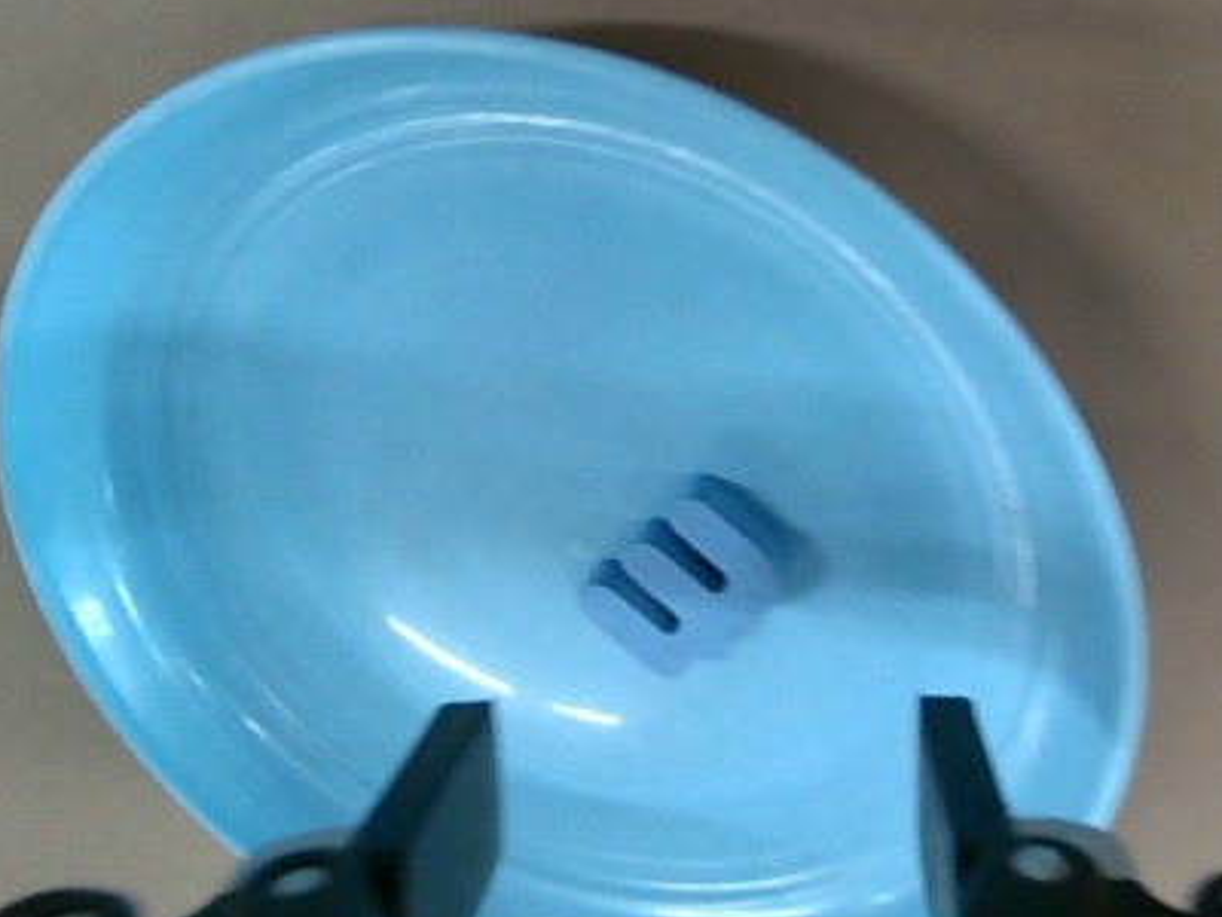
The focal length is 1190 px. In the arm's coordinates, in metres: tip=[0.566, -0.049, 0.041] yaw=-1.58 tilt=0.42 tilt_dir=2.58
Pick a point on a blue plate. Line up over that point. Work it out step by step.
Blue plate: pixel (255, 356)
Spot straight below the gripper: (775, 573)
Gap right in the image ~ -0.094 m
Gap up in the image ~ 0.031 m
Image right, in the arm's axes = (cos(yaw), sin(yaw)) = (cos(-1.58), sin(-1.58)) = (-0.009, -1.000)
Image up, in the arm's axes = (-sin(yaw), cos(yaw)) = (1.000, -0.009)
Move = gap right * image right + gap up * image up = -0.094 * (-0.009, -1.000) + 0.031 * (1.000, -0.009) = (0.032, 0.094) m
Goal = tip + move = (0.566, -0.049) + (0.032, 0.094) = (0.598, 0.045) m
Length of the move = sqrt(0.032**2 + 0.094**2) = 0.099 m
Already lined up (within 0.02 m)? 0.099 >= 0.02, so no
